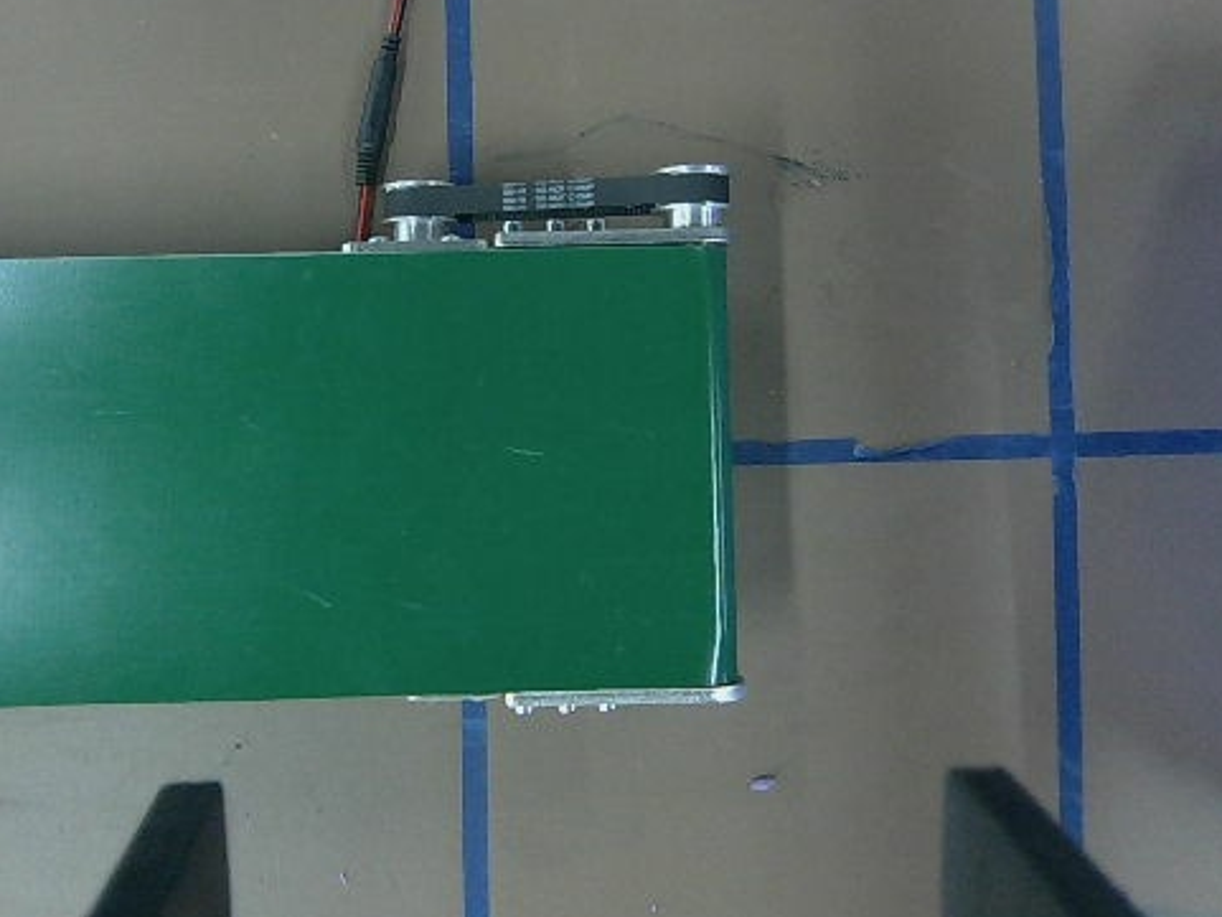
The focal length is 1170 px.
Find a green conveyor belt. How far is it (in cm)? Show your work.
Position in the image: (176, 496)
Endpoints: (195, 257), (204, 699)
Apparent size = √((204 - 195)² + (699 - 257)²) = 442 px
Actual size ≈ 14.9 cm
Depth = focal length · actual size / apparent size = 1170 · 14.9 / 442 = 39.4 cm
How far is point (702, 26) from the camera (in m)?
0.47
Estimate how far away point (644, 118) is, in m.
0.47
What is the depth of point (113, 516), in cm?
39.6
